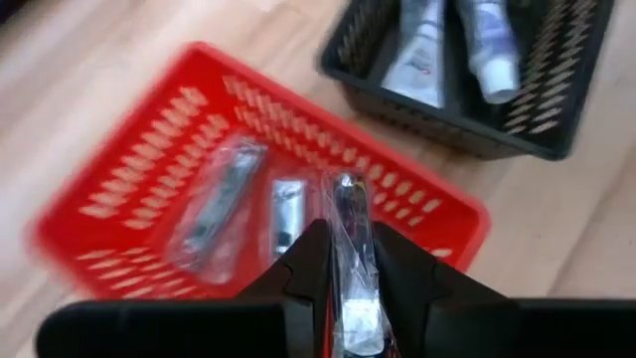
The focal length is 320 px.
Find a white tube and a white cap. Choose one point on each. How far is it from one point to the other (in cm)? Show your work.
White tube: pixel (493, 53), depth ≈ 17.4 cm
White cap: pixel (498, 73), depth ≈ 17.1 cm
Difference in the image plane ≈ 1.2 cm
Depth difference = 17.4 - 17.1 = 0.3 cm
Total distance = √(difference in the image plane² + depth difference²) = √(1.2² + 0.3²) = 1.2 cm
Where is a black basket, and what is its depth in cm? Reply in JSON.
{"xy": [529, 125], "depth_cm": 15.6}
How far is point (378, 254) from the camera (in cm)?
8.7
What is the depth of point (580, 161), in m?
0.179
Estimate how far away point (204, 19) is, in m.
0.221
